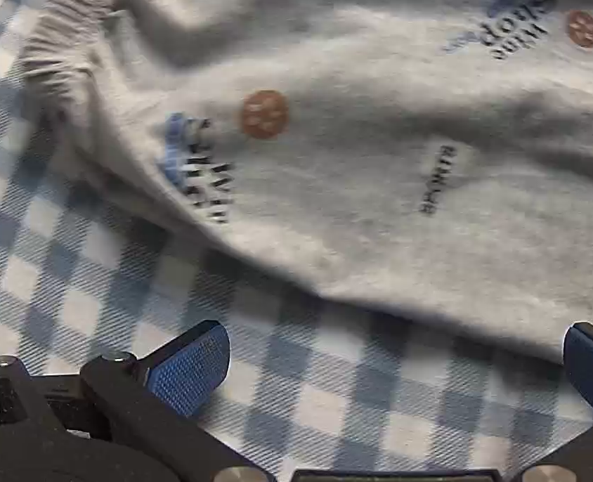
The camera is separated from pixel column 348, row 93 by 17.3 cm.
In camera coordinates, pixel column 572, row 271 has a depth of 16.9 cm.
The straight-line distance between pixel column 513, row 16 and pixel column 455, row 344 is 13.3 cm.
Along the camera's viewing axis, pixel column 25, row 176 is 19.2 cm out.
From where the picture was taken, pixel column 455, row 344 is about 17.0 cm away.
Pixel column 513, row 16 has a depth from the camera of 18.7 cm.
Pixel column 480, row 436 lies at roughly 16.3 cm from the camera.
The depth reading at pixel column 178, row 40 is 18.6 cm.
